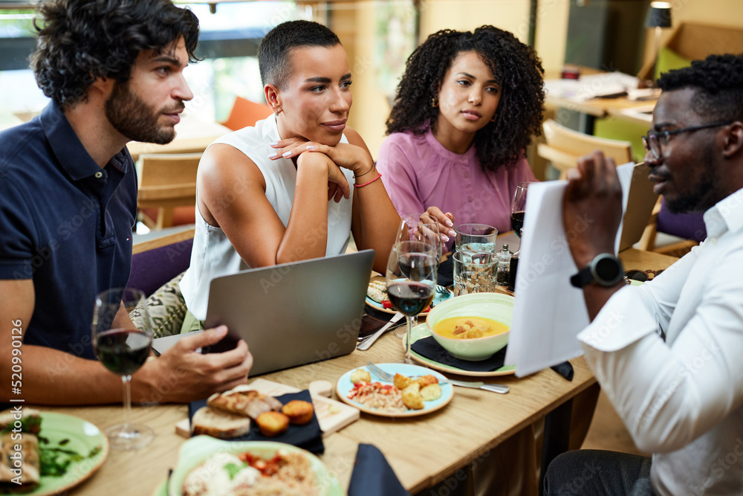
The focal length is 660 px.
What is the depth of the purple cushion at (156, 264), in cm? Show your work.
Edge pixels: (127, 286), (192, 238)
Real size: about 23.5 cm
Size in pixels = sqrt((192 - 127)^2 + (286 - 238)^2) = 81 px
Distance = focal length * real size / size in pixels = 660 * 23.5 / 81 = 191.5 cm
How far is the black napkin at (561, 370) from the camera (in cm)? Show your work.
Edge pixels: (552, 366), (572, 380)
Real size: about 4.6 cm
Size in pixels = sqrt((572 - 552)^2 + (380 - 366)^2) = 24 px
Distance = focal length * real size / size in pixels = 660 * 4.6 / 24 = 126.5 cm
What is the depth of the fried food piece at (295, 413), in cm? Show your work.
Edge pixels: (281, 411), (314, 411)
Real size: about 5.2 cm
Size in pixels = 314 - 281 = 33 px
Distance = focal length * real size / size in pixels = 660 * 5.2 / 33 = 104.0 cm
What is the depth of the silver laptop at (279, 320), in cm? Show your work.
Edge pixels: (203, 325), (365, 298)
Real size: about 30.2 cm
Size in pixels = sqrt((365 - 203)^2 + (325 - 298)^2) = 164 px
Distance = focal length * real size / size in pixels = 660 * 30.2 / 164 = 121.5 cm
